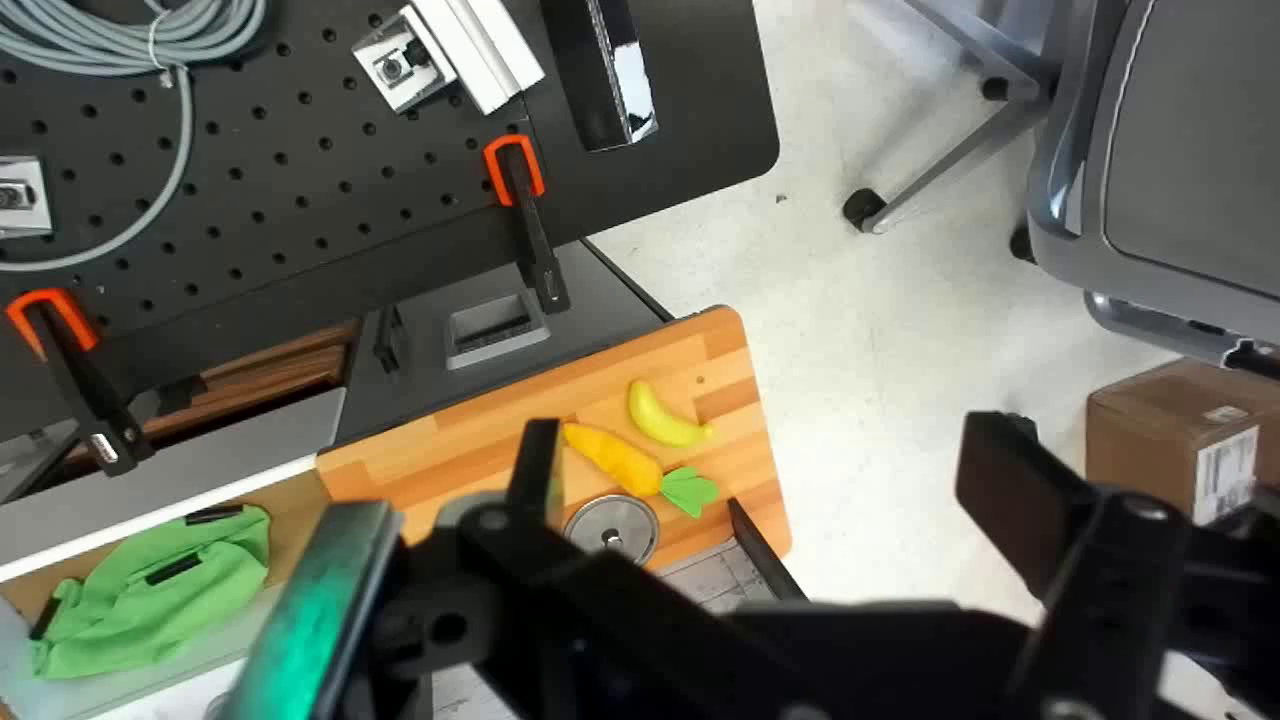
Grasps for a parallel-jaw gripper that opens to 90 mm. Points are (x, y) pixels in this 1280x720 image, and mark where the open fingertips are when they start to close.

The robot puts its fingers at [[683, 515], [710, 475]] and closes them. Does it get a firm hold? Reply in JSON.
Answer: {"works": false, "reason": "off_balance"}

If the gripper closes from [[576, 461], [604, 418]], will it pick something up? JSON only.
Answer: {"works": false, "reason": "off_balance"}

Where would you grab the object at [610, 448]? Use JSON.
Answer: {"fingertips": [[626, 505], [658, 426]]}

